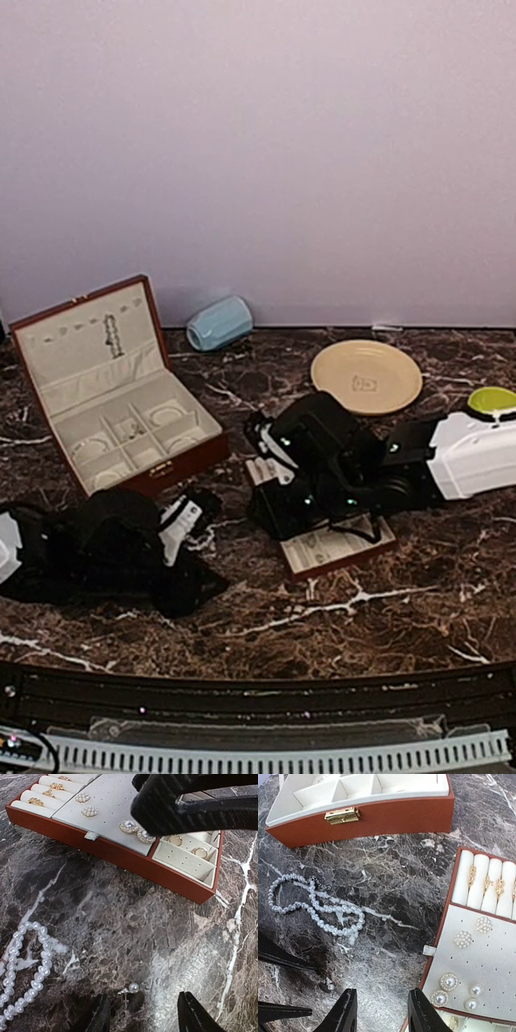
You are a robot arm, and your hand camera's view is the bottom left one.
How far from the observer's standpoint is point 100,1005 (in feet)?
0.26

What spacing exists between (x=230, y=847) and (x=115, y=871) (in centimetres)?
14.7

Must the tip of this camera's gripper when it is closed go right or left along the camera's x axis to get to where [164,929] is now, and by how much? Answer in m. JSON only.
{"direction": "right", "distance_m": 0.019}

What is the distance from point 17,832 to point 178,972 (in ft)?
0.64

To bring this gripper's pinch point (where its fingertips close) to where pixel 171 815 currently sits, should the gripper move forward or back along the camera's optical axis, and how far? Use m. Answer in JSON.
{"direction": "back", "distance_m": 0.035}

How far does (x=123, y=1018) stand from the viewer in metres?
0.11

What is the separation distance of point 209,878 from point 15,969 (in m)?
0.17

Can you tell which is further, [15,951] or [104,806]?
[104,806]

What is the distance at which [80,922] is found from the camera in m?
0.13

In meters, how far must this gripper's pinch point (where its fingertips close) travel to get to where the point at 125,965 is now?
0.04

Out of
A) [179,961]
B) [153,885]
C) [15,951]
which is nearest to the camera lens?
[15,951]

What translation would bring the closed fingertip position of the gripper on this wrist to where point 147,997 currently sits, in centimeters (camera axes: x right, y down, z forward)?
(0.5, 1.2, 2.7)

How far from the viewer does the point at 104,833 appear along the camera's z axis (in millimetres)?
136

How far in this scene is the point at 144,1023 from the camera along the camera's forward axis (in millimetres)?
111

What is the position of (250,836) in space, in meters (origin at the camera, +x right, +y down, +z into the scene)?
(0.175, -0.098, 0.216)

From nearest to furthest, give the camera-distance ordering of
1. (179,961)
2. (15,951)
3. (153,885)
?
(15,951) → (179,961) → (153,885)

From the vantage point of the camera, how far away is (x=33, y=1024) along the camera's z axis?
0.10 m

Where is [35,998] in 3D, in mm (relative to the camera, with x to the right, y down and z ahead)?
(-66, 66, 105)

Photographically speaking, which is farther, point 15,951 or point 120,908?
point 120,908

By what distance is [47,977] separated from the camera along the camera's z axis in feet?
0.37

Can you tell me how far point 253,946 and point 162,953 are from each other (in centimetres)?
9.7

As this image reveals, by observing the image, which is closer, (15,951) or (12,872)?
(15,951)

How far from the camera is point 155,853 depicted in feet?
0.47

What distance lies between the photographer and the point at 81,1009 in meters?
0.11

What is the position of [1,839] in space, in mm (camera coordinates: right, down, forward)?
(-129, -63, 149)

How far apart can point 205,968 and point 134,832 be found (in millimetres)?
123
